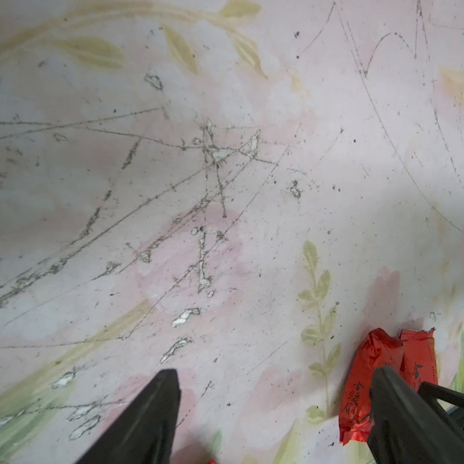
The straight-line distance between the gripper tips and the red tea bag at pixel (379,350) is 19.3cm.
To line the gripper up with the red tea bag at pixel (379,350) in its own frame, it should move 9.2cm to the right and 12.3cm down.
